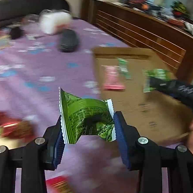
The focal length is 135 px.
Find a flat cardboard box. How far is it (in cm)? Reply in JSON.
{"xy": [138, 107], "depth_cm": 26.8}
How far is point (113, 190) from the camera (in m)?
0.143
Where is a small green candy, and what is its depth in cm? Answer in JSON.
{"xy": [124, 68], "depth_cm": 35.0}
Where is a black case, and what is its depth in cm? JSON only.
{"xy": [68, 40], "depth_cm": 42.0}
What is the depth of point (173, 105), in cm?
27.8
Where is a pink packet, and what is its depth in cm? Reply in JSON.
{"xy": [112, 78], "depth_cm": 30.7}
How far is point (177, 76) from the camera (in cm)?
86.1
